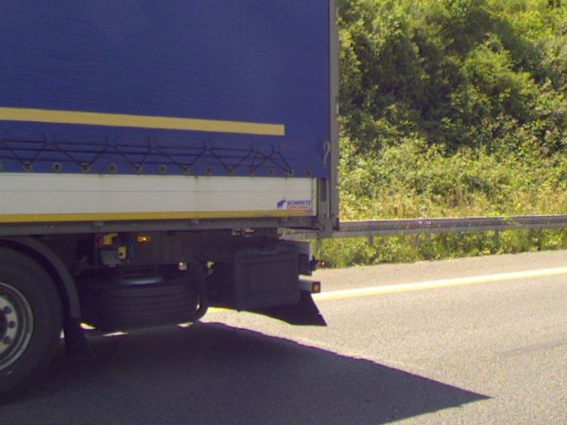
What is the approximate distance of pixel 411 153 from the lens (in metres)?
21.4

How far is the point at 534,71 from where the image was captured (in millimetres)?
28904

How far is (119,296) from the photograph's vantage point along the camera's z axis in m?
6.38

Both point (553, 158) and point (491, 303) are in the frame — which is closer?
point (491, 303)

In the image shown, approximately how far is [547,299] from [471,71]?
17.3m

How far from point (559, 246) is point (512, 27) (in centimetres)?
1597

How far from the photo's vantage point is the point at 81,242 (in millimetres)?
6315

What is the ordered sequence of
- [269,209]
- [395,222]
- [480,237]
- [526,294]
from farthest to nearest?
[480,237], [395,222], [526,294], [269,209]

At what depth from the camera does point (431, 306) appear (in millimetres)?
9761

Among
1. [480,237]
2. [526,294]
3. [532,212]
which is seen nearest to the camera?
[526,294]

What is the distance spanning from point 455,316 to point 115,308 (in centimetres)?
409

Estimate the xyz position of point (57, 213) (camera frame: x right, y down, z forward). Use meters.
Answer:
(-1.54, 0.00, 5.73)

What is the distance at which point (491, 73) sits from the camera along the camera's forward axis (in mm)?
26266

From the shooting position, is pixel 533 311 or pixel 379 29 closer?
pixel 533 311

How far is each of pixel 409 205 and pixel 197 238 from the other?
1067 centimetres

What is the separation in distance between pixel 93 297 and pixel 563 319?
5109mm

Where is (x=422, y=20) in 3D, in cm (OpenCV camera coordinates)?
(449, -591, 2560)

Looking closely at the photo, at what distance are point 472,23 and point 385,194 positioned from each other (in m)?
16.3

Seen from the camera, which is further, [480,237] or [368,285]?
[480,237]

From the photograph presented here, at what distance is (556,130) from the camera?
25850mm

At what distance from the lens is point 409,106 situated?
24.6 metres

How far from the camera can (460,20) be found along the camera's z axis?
28.2 m

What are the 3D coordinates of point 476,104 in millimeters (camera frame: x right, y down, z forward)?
(6343, -3395, 26196)
